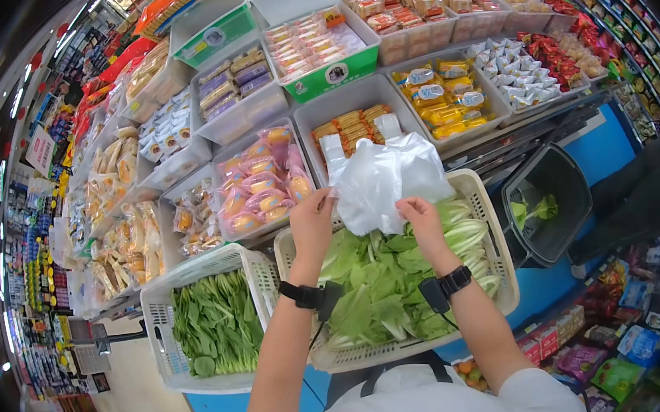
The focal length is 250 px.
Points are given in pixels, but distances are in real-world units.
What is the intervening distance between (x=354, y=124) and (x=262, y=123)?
29.4 centimetres

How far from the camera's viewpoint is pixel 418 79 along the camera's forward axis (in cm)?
62.4

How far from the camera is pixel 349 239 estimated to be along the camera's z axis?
0.728 m

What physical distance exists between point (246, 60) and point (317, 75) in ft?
0.828

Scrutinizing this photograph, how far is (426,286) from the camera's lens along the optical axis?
0.386 meters

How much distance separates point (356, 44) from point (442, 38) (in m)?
0.291

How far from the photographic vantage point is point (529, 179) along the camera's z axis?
984mm

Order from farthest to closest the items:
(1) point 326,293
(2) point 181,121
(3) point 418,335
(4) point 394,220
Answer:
1. (2) point 181,121
2. (3) point 418,335
3. (4) point 394,220
4. (1) point 326,293

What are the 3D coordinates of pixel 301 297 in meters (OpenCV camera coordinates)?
(-0.045, 0.142, 0.363)

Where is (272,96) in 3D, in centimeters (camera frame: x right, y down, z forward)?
(-17.8, -33.6, 68.9)

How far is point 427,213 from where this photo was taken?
431mm

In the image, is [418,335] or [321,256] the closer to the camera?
[321,256]

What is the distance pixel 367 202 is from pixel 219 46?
71.1cm

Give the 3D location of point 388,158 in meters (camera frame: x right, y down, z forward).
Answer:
(0.141, -0.118, 0.581)

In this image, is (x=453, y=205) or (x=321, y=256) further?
(x=453, y=205)

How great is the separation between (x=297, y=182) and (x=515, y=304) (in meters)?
0.682

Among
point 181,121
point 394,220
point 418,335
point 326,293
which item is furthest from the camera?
point 181,121

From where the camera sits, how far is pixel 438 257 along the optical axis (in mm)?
391

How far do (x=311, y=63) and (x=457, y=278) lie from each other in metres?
0.598

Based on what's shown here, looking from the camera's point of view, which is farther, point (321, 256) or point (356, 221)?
point (356, 221)

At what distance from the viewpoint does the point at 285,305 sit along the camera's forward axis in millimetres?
359

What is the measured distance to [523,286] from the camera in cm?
79.2

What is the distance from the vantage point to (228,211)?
67.5cm
